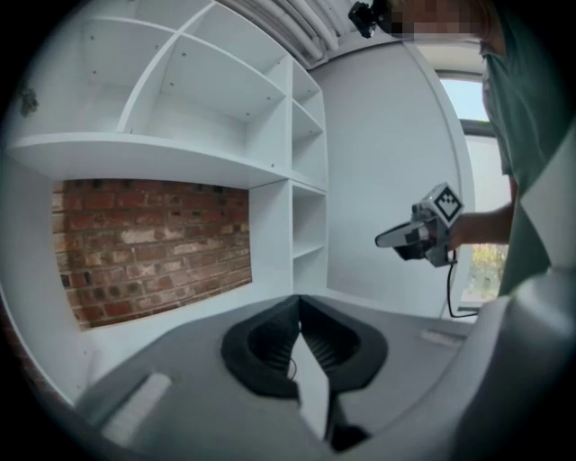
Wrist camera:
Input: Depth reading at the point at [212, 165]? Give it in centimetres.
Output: 26.8
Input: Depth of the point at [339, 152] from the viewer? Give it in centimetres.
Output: 85.7
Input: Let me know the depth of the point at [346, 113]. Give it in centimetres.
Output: 78.7
